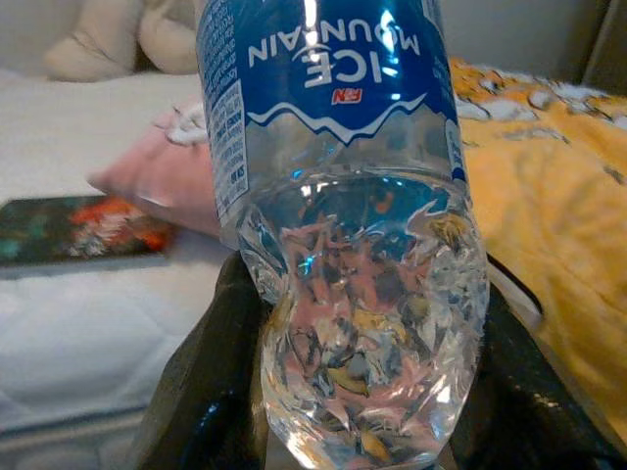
How far is pixel (261, 440) from me, looking through this camera (cm)? -> 6.8 cm
How much distance separates the camera from pixel (398, 163) (cm)? -> 6.9 cm
What's the distance between pixel (261, 440) and pixel (398, 163) (cm)? -> 5.3 cm
Give me the range from the camera to pixel (311, 379). Answer in cm. -> 7.0 cm
